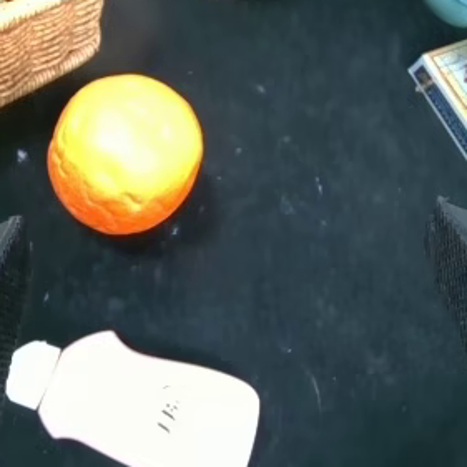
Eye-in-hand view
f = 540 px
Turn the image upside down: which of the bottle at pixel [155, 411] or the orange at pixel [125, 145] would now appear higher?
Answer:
The bottle
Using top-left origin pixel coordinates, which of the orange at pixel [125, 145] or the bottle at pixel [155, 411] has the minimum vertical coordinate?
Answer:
The orange
